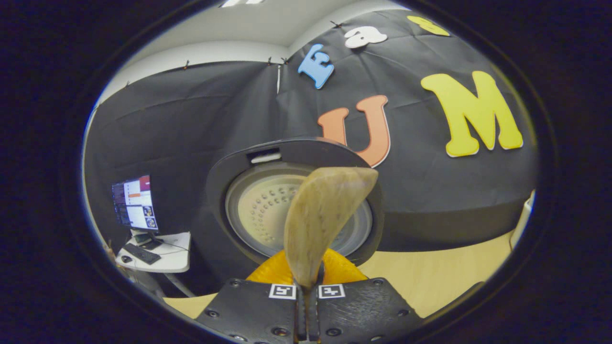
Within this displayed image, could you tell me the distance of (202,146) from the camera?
0.60 metres

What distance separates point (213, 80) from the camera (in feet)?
1.91

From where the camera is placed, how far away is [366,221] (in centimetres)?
13.6

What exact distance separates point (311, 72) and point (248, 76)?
376mm

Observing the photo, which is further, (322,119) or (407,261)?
(322,119)

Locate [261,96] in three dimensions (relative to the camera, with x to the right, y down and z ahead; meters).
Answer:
(-0.258, -0.507, 0.721)

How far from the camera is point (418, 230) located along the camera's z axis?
1.209 ft

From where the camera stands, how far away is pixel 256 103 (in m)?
0.71

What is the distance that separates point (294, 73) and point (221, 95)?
0.45 meters

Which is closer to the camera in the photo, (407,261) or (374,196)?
(374,196)

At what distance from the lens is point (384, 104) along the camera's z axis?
0.43 m

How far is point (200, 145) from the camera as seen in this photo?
593 mm

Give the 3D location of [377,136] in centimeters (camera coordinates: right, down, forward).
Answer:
(23.3, -15.0, 45.5)

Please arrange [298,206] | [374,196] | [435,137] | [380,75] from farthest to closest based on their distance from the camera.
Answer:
[380,75], [435,137], [374,196], [298,206]

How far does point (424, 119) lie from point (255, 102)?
2.571 feet

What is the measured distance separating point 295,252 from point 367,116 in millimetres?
541

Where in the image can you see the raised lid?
(261,207)

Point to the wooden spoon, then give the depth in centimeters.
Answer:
(320, 220), 6.9 centimeters

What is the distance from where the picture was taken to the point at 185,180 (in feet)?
1.82
